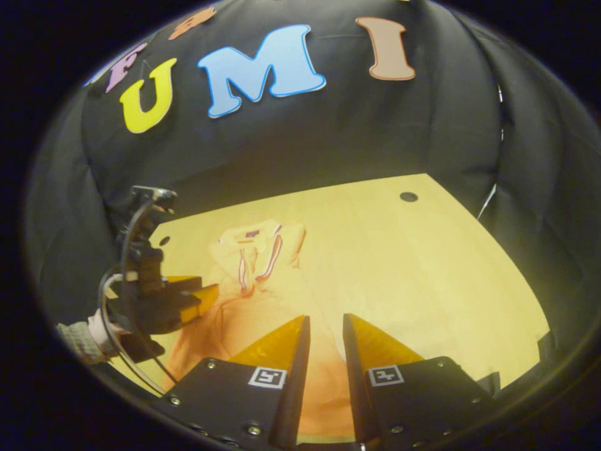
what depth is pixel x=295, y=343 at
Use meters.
approx. 0.099m
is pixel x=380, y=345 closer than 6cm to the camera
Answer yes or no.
no
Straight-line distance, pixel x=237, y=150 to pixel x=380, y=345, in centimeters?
approx. 63.7cm
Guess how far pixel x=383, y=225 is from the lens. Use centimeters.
approx. 44.6cm
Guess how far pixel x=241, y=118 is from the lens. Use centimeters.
approx. 49.1cm
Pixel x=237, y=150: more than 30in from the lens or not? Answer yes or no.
no
